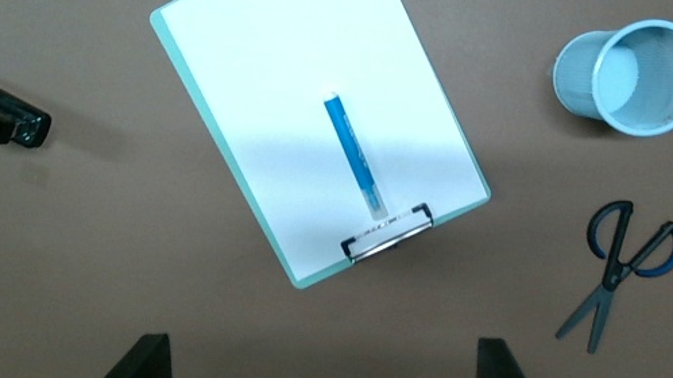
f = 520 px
Operator: For someone standing behind the camera and facing the same way, is the cup at 637,77 to their right or left of the blue marker at 362,172?
Robot: Right.
Operator: Which way, left or right, would the cup at 637,77 travel in the picture if someone kicked it straight at the blue marker at 362,172?
Robot: Left.
Operator: Suppose the image is mirrored top-to-bottom; is the cup at 637,77 then positioned lower in it than the blue marker at 362,172?
Robot: Yes.
